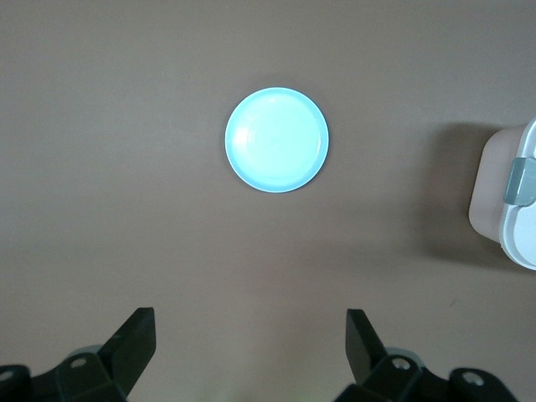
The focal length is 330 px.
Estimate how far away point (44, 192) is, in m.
0.63
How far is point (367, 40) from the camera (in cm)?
57.1
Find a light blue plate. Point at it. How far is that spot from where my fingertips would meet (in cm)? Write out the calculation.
Where the fingertips would meet: pixel (250, 327), depth ≈ 16.4 cm
Light blue plate: pixel (276, 133), depth ≈ 59.0 cm
Ahead = object depth - fingertip depth = 59.0 - 16.4 = 42.6 cm
Right of the fingertips ≈ 2.1 cm
Down from the fingertips ≈ -19.1 cm
Total distance = √(ahead² + right² + down²) = √(42.6² + 2.1² + (-19.1)²) = 46.7 cm
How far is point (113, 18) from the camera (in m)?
0.58
